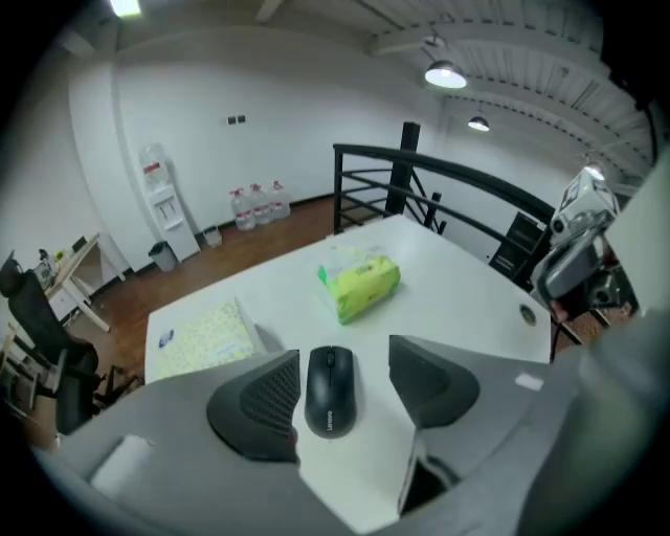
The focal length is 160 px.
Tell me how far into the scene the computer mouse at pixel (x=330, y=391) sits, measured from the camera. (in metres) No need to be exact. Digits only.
0.15
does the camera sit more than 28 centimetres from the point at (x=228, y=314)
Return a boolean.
False
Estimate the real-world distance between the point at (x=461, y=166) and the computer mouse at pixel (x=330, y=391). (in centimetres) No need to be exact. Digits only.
92
